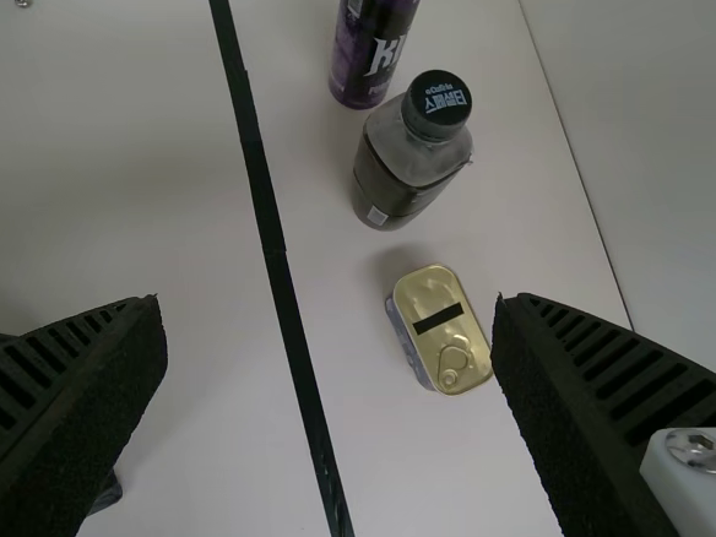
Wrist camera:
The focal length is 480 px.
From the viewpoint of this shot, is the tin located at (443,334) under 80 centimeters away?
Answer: yes
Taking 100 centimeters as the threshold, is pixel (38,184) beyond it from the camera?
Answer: no
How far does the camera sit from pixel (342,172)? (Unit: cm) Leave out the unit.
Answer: 44.3
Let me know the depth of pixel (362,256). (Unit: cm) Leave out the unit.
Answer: 42.7
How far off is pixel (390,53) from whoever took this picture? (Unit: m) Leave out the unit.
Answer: 0.386
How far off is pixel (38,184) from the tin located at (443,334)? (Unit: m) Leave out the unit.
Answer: 0.354
